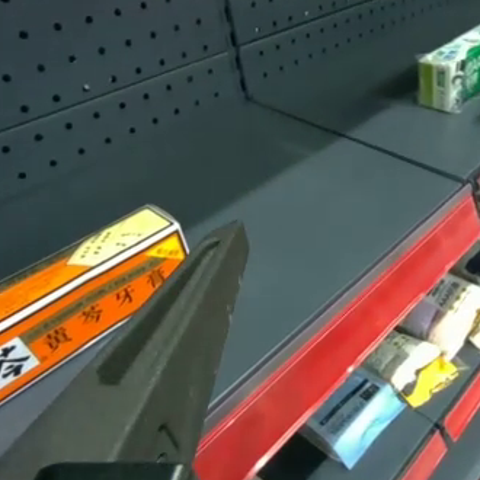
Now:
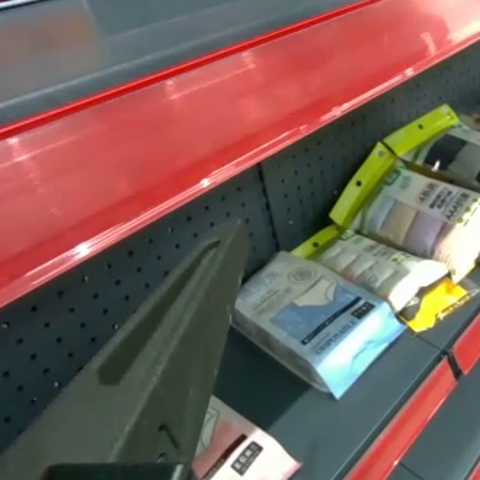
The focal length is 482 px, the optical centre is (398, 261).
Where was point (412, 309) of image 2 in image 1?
[410, 385]
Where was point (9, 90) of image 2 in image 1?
hidden
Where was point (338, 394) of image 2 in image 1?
[350, 465]
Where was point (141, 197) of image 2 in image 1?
[252, 451]
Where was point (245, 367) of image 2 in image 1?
hidden
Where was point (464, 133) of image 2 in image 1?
hidden
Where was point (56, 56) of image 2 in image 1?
hidden
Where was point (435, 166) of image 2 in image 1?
hidden
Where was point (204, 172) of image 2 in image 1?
[285, 426]
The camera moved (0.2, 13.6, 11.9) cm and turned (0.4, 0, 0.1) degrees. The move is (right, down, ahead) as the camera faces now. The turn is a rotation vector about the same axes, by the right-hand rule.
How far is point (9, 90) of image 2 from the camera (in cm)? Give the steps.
Match in image 1: hidden, so can't triangulate
Estimated depth ≈ 14.2 cm
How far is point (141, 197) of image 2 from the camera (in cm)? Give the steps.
Match in image 1: (252, 451)
Lens distortion: small
Corrected for the turn = (252, 451) rotated by (-0.4, 0, -0.1) degrees = (252, 455)
Shift in y = 455 - 197 = 258 px
Pixels from centre = 455 - 261 = 194 px
Depth = (focal length × move down - pixels from centre × move ahead) / shift = (482 × 13.6 - 194 × 11.9) / 258 = (6555.2 - 2308.6) / 258 = 4246.6 / 258 = 16.5 cm
